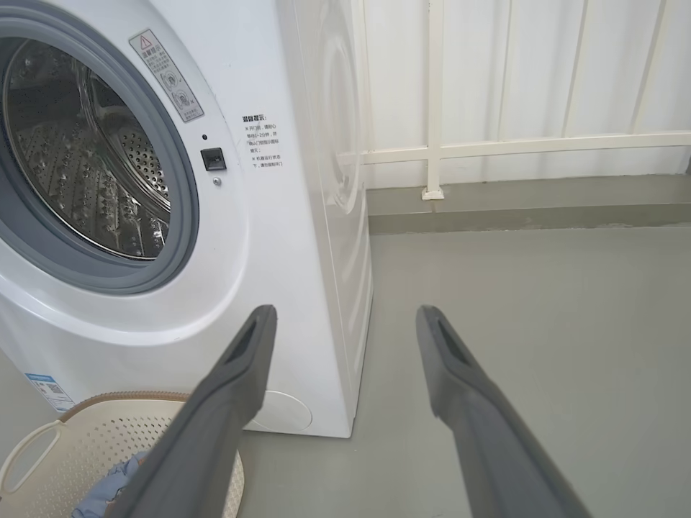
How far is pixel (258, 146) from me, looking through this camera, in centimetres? 31.7
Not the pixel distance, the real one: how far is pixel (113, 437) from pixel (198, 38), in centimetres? 58.5
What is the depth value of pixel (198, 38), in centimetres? 27.6
